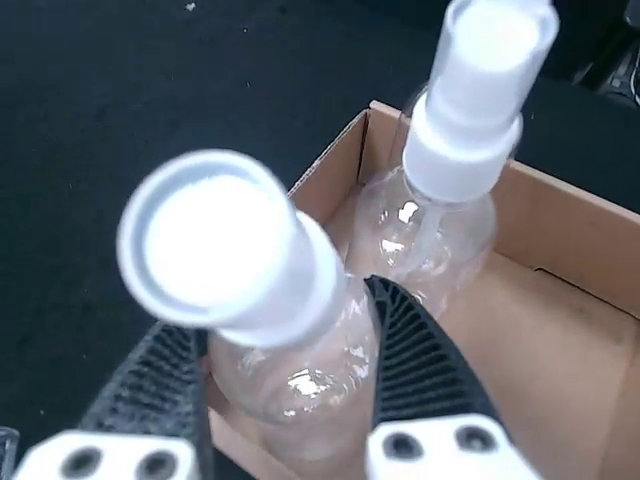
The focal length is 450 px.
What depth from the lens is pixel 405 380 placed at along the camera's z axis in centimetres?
9.2

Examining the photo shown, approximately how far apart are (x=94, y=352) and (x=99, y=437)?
0.137m

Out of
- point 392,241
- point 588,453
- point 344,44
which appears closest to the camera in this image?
point 392,241

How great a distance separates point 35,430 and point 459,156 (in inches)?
7.58

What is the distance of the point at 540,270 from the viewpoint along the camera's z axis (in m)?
0.225

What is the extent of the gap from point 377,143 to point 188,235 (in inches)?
6.63

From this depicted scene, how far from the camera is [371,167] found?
0.236 m

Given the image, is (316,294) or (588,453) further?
(588,453)

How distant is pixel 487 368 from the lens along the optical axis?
198mm

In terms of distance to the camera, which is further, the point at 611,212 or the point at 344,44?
the point at 344,44

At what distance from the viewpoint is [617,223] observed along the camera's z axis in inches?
7.17

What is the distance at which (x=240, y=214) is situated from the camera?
0.068 meters

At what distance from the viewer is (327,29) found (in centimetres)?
32.4

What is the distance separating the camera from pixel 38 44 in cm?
31.7

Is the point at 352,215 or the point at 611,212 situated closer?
the point at 611,212

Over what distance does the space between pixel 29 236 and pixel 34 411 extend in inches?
3.53

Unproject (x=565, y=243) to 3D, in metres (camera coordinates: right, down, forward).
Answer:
(0.112, 0.004, 0.203)

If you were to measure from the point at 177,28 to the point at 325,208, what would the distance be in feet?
0.639

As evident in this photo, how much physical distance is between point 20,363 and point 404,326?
178 mm

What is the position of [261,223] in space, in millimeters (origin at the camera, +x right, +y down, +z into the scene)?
(-8, -2, 68)

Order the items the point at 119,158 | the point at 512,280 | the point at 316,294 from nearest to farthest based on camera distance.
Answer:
the point at 316,294, the point at 512,280, the point at 119,158

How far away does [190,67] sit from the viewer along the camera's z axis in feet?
0.990

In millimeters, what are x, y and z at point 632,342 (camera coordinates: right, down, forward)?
(142, 48, 203)
